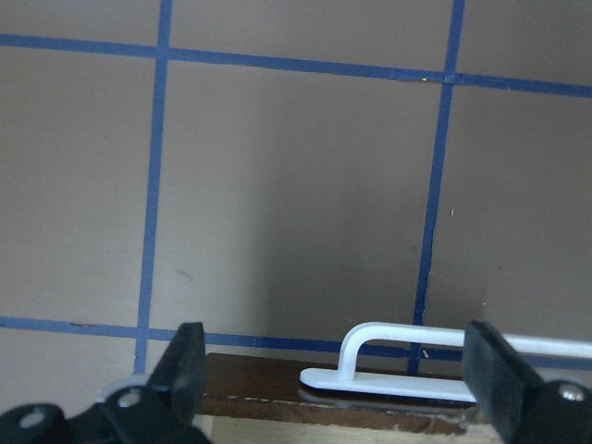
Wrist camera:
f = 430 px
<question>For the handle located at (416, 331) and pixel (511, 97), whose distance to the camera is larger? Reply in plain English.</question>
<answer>My answer is pixel (511, 97).</answer>
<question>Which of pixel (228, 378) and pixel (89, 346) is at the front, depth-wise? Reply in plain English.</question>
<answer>Pixel (228, 378) is nearer the lens.</answer>
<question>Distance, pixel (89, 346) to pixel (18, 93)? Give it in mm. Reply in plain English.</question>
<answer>roughly 224 millimetres</answer>
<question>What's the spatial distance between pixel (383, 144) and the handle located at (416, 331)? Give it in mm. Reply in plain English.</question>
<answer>roughly 176 millimetres</answer>
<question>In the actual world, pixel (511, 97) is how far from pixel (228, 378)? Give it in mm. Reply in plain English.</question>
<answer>Around 333 millimetres, point to point.</answer>
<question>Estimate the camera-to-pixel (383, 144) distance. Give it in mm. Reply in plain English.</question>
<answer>I'd estimate 372 millimetres.</answer>
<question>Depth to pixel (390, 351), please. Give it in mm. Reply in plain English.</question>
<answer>About 374 millimetres.</answer>
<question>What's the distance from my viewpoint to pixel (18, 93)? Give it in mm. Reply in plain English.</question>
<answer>364 millimetres from the camera.</answer>
